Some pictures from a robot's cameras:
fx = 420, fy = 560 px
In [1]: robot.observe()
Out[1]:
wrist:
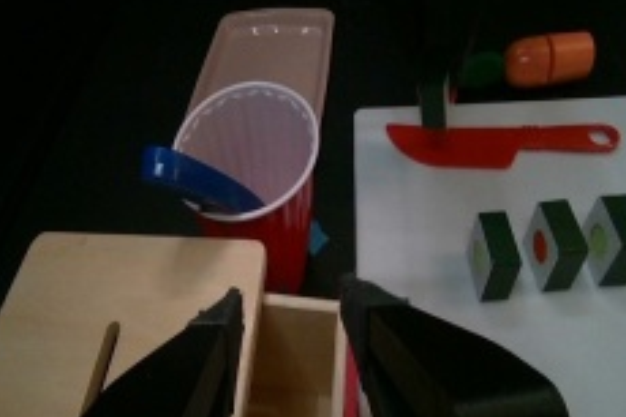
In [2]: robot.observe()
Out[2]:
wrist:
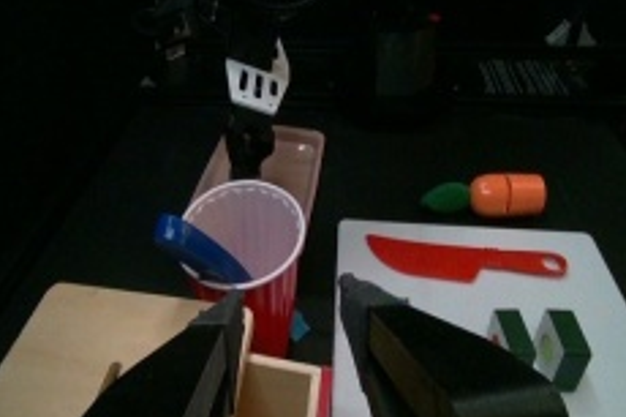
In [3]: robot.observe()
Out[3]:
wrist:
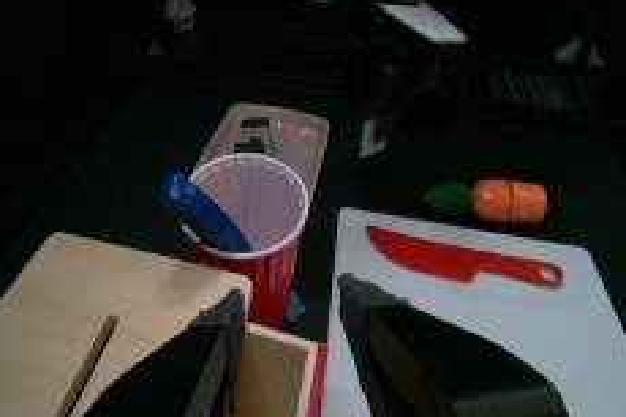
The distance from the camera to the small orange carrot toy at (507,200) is 0.44 metres.
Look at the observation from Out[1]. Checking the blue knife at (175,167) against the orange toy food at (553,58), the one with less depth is the blue knife.
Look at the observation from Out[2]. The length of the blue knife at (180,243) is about 0.06 metres.
